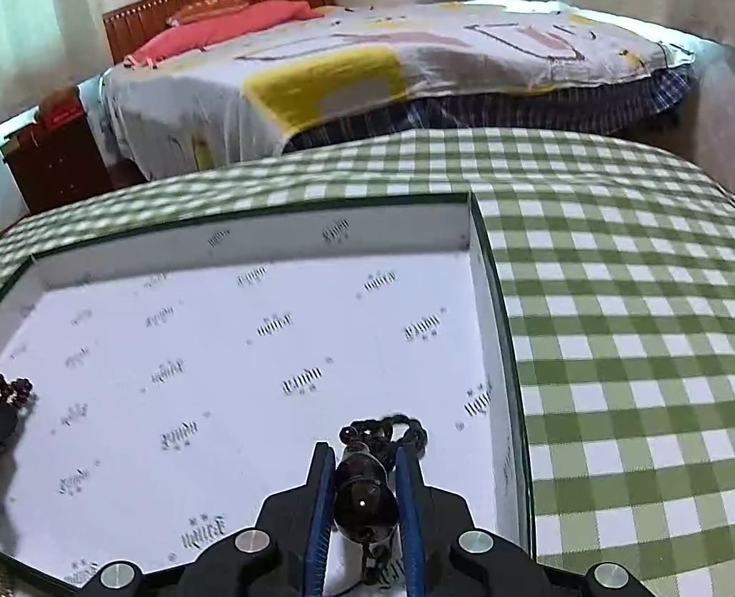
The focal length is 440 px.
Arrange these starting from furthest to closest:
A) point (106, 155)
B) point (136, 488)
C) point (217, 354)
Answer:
point (106, 155) > point (217, 354) > point (136, 488)

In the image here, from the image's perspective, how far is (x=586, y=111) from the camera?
0.833 metres

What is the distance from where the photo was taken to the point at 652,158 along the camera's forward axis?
38.2cm

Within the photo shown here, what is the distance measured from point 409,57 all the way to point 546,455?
0.568 m

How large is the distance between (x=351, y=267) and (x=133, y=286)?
15.0cm

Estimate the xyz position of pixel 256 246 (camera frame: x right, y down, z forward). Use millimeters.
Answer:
(-66, -32, 260)

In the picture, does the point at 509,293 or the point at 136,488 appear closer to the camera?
the point at 136,488

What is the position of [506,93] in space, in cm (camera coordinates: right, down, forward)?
(23.4, -35.6, 67.4)

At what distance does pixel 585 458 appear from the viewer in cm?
14.2

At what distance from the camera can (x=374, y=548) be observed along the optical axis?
116mm

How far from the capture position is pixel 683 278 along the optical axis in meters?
0.214

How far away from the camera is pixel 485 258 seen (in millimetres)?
191

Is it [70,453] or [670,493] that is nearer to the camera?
[670,493]

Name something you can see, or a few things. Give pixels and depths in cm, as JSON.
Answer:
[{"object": "dark bead pendant", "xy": [361, 496], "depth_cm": 10.4}]

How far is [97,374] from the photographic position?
0.208 m

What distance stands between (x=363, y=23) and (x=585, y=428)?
118.6cm

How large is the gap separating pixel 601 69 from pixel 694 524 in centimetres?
102.1

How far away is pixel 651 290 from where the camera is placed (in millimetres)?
209
